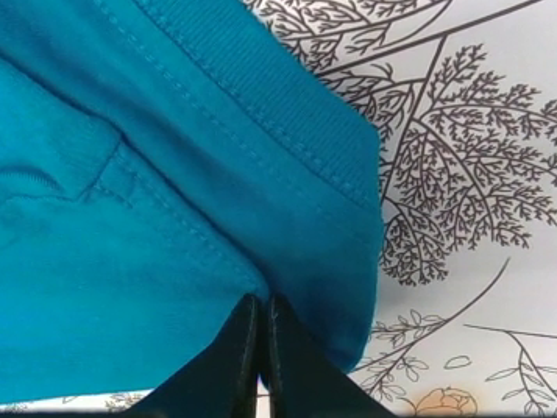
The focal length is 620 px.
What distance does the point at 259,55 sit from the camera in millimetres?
120

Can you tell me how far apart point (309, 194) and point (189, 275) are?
0.039 m

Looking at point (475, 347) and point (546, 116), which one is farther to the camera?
point (475, 347)

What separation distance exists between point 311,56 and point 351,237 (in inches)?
1.61

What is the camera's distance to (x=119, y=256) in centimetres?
15.0

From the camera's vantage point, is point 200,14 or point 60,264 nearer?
point 200,14

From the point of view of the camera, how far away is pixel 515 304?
14.6 centimetres

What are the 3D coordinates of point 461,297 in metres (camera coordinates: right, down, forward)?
(0.044, 0.021, 0.147)

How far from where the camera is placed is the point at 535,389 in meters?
0.161

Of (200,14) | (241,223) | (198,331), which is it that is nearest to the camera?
(200,14)

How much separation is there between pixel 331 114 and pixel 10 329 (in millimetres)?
113

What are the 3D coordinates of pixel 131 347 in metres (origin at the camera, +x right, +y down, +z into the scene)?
(-0.041, 0.038, 0.168)

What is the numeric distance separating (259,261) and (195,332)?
31 mm

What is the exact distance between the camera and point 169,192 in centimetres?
13.8

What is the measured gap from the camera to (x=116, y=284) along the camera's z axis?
0.511ft

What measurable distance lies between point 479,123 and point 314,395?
2.64 inches

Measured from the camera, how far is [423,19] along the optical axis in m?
0.113

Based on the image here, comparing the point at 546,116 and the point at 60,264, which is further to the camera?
the point at 60,264

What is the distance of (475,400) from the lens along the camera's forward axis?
6.55 inches

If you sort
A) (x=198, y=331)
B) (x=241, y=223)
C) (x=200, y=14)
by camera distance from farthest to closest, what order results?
(x=198, y=331), (x=241, y=223), (x=200, y=14)

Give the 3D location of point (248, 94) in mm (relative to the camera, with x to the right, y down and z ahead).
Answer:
(-6, -23, 123)

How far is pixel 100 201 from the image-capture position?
0.141m
